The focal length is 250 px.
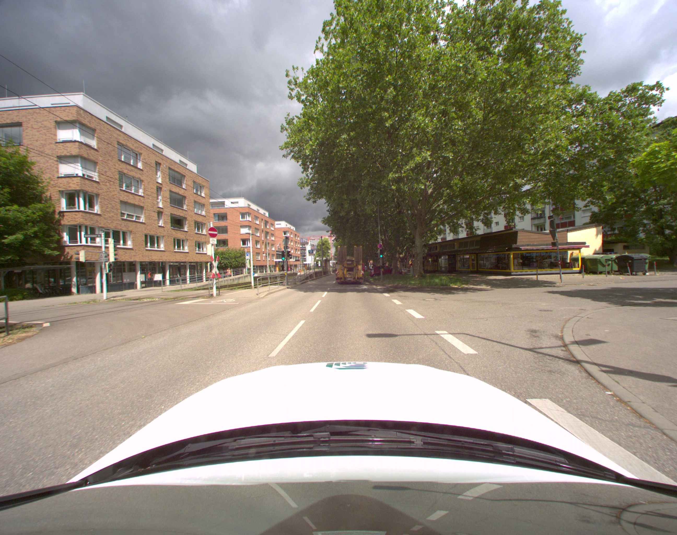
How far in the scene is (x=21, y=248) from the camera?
17269mm

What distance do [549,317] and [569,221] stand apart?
159 ft

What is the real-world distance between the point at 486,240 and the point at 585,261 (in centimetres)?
753

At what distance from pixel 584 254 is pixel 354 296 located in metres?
22.1

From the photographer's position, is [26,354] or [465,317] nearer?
[26,354]

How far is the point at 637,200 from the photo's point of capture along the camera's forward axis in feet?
71.8

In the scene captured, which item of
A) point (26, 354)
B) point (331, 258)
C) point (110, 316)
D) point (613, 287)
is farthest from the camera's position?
point (331, 258)

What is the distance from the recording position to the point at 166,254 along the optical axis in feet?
97.3

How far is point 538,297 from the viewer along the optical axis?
1049cm

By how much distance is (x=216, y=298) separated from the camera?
13235 mm

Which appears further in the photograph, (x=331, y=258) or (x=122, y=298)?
(x=331, y=258)

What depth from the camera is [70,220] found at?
20.5 metres

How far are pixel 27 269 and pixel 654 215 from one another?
158ft

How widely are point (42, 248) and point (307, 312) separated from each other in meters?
22.0

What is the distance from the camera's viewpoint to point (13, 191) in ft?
55.7

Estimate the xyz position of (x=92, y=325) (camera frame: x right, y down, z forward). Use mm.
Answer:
(-6943, 1639, 7015)

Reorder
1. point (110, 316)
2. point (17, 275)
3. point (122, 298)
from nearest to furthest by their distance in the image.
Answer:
point (110, 316) → point (122, 298) → point (17, 275)

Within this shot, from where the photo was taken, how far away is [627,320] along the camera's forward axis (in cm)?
586

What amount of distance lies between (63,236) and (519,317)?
1233 inches

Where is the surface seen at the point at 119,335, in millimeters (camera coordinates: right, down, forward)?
(-5148, 1585, 5828)

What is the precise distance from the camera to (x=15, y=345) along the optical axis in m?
5.18

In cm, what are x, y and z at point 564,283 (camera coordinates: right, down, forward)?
(1311, 102, 1500)

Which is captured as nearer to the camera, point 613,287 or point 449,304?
point 449,304
